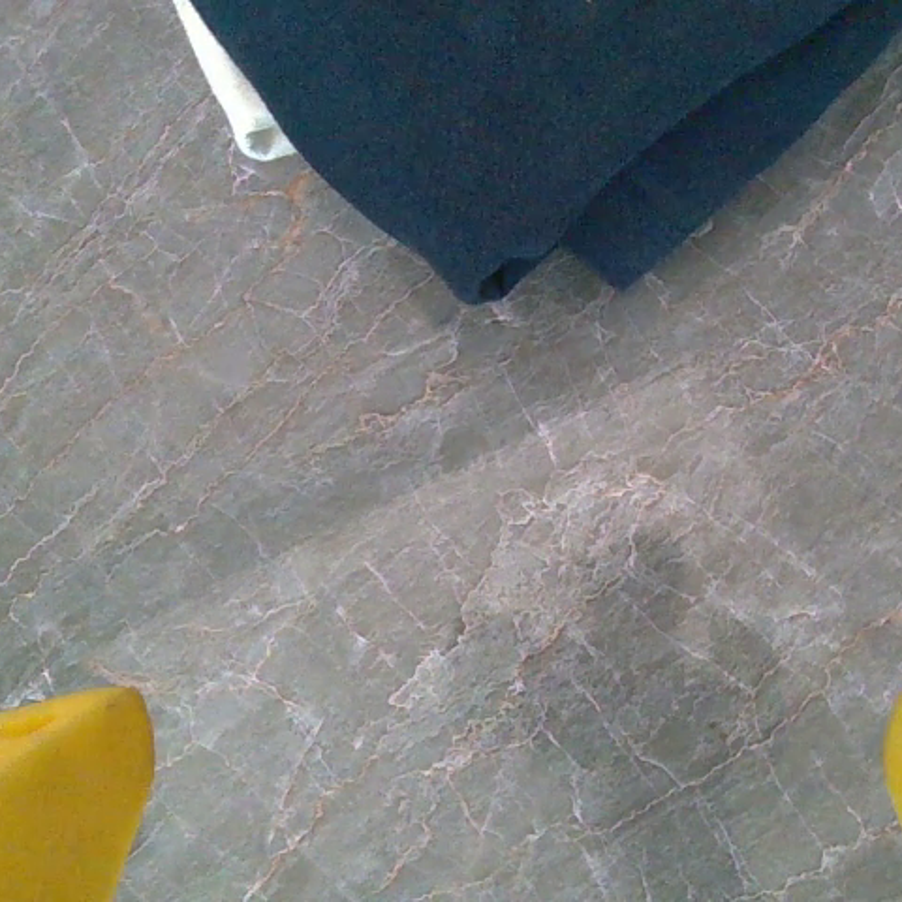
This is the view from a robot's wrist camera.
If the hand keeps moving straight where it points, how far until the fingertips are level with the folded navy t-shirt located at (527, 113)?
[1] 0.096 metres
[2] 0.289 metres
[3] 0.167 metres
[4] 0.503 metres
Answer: 1
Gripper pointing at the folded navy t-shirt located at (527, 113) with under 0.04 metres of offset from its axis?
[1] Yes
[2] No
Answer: 2
